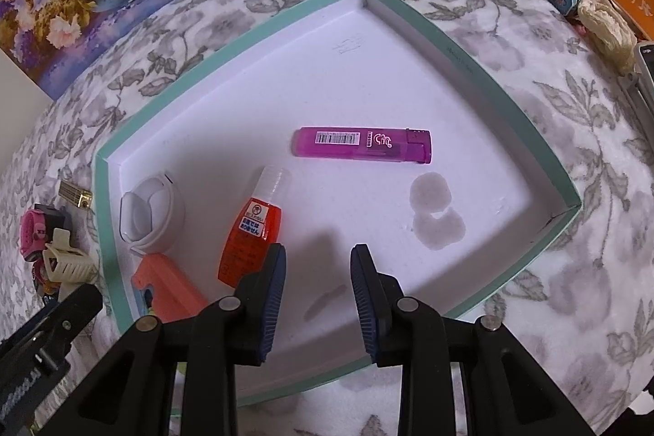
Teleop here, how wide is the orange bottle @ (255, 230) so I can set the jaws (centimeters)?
2.5 cm
